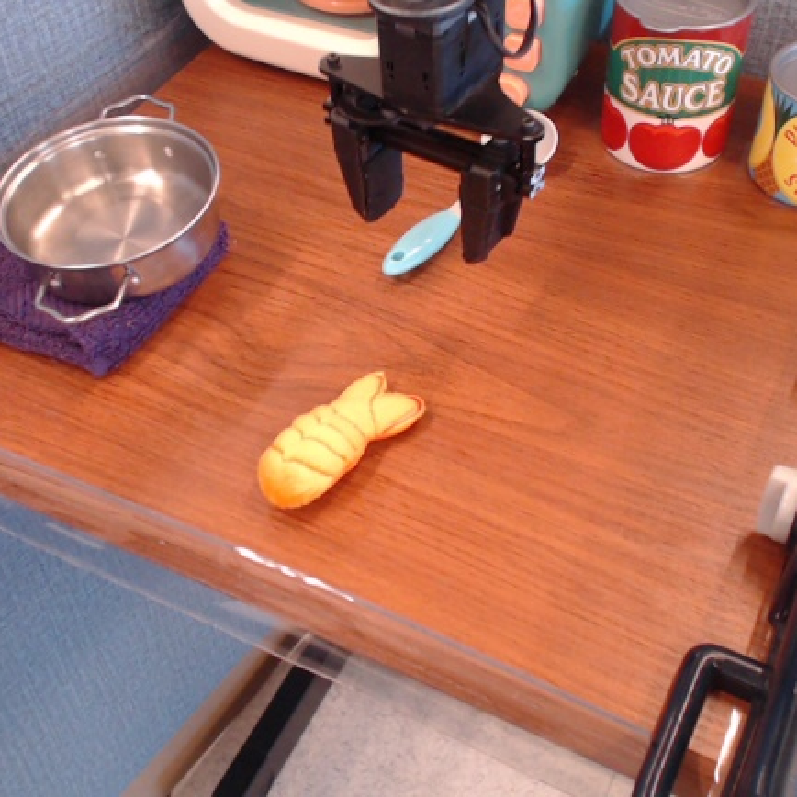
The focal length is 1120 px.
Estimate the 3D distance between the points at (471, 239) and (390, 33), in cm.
8.8
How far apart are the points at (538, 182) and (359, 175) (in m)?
0.079
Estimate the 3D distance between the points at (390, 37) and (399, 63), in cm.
1.0
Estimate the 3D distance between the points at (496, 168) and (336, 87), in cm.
8.3
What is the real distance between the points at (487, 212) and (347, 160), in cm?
6.8
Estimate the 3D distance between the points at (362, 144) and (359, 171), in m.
0.012
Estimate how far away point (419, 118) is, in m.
0.426
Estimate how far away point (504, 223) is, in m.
0.465
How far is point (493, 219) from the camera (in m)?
0.437
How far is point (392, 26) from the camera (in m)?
0.408
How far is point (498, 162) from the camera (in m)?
0.423
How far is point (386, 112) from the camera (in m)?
0.458
